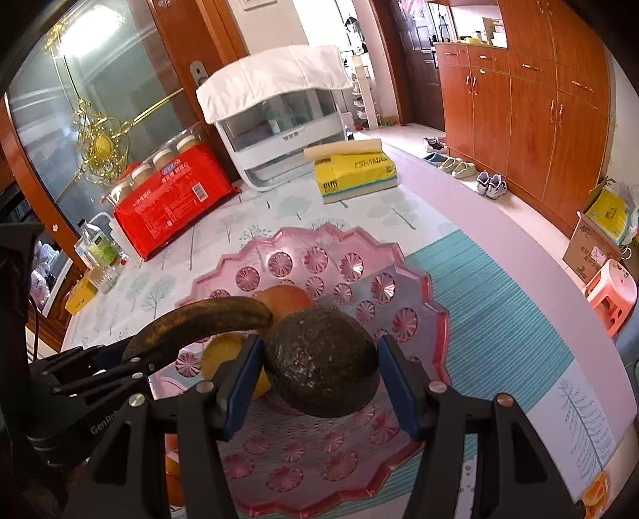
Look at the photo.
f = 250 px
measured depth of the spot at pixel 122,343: 0.144 m
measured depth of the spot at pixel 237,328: 0.178 m
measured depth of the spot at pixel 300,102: 0.408 m
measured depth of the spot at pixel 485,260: 0.251 m
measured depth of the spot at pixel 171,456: 0.128 m
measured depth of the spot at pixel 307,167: 0.510 m
